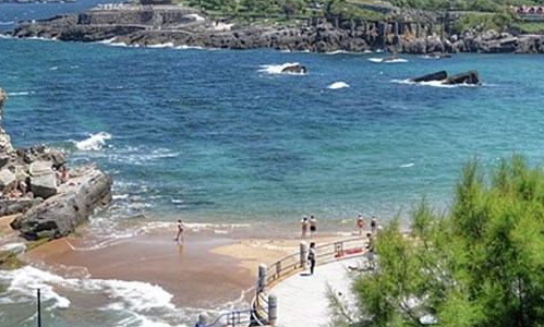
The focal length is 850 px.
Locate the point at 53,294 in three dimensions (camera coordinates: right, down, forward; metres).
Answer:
(-8.33, 5.02, 32.45)

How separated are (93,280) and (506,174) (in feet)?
74.7

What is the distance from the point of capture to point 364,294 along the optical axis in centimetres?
1335

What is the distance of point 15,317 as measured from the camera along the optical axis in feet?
98.0

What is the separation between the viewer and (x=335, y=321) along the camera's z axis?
46.1ft

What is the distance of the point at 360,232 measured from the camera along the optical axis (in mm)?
39733

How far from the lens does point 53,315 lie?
99.6 feet

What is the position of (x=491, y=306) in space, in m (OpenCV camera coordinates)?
(3.20, 2.09, 12.69)

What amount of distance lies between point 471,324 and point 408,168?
140 ft

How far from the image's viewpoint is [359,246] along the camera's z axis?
3556 centimetres

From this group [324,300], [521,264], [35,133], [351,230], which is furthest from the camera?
[35,133]

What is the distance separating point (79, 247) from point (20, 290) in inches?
244

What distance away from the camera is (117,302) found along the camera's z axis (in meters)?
31.9

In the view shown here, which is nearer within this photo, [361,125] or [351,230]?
[351,230]

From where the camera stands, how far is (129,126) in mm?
70070

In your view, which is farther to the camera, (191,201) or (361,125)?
(361,125)

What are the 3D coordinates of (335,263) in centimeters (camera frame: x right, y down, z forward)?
(235, 373, 3218)

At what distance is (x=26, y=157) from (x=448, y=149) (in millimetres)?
28655

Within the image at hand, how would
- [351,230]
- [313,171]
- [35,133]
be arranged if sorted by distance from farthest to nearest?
[35,133], [313,171], [351,230]

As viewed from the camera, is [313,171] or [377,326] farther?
[313,171]

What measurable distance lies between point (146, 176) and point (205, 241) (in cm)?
1449

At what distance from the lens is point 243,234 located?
41.4 meters

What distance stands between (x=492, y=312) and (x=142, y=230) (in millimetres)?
30649
